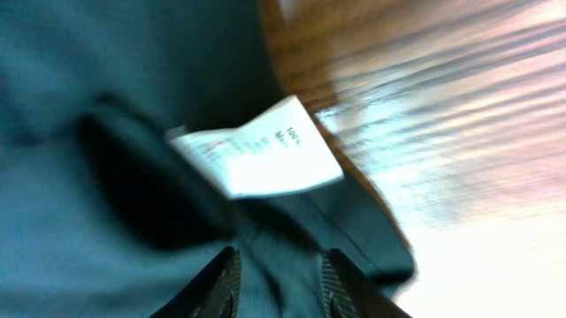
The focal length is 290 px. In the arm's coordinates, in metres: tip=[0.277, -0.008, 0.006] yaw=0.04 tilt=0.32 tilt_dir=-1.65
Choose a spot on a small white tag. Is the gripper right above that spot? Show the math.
Small white tag: at (266, 158)
Going straight down, the gripper lands at: (281, 231)
Offset right in the image ≈ -0.004 m
Offset up in the image ≈ 0.033 m
Image right, in the arm's axes = (cos(yaw), sin(yaw)) = (cos(0.04), sin(0.04)) = (0.999, 0.040)
Image up, in the arm's axes = (-sin(yaw), cos(yaw)) = (-0.040, 0.999)
Move = offset right × image right + offset up × image up = -0.004 × (0.999, 0.040) + 0.033 × (-0.040, 0.999) = (-0.005, 0.033) m
Target = tip + move = (0.277, -0.008) + (-0.005, 0.033) = (0.272, 0.025) m
Distance to move = √((-0.005)² + 0.033²) = 0.033 m
Lined up (within 0.02 m)? 0.033 ≥ 0.02, so no
